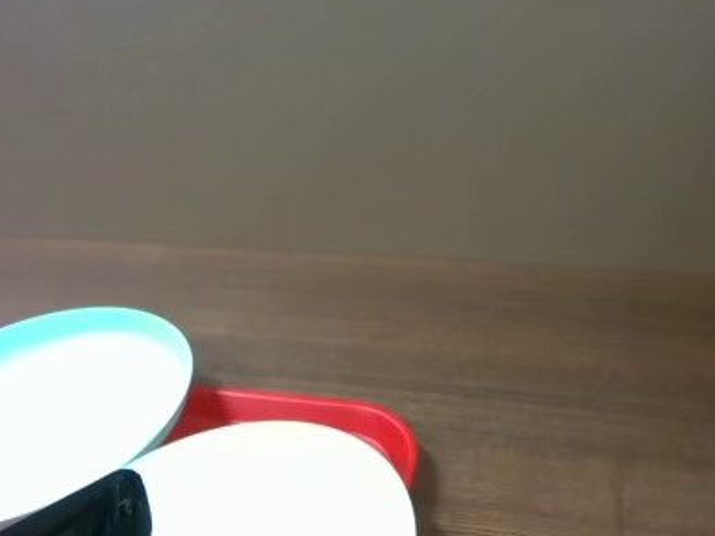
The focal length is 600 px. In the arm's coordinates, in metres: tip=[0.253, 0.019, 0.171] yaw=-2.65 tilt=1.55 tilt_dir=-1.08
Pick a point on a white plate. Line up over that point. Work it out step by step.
White plate: pixel (276, 516)
Where the gripper would land: below the picture
Error right in the picture ≈ -0.083 m
Error up in the picture ≈ 0.157 m
Picture right, in the arm's axes = (cos(yaw), sin(yaw)) = (cos(-2.65), sin(-2.65)) = (-0.882, -0.472)
Picture up, in the arm's axes = (-sin(yaw), cos(yaw)) = (0.472, -0.882)
Move = error right × picture right + error up × picture up = -0.083 × (-0.882, -0.472) + 0.157 × (0.472, -0.882) = (0.147, -0.099) m
New position = tip + move = (0.253, 0.019) + (0.147, -0.099) = (0.400, -0.080) m
Length of the move = √(0.147² + (-0.099)²) = 0.177 m
Lined up already (within 0.02 m)? 0.177 ≥ 0.02, so no
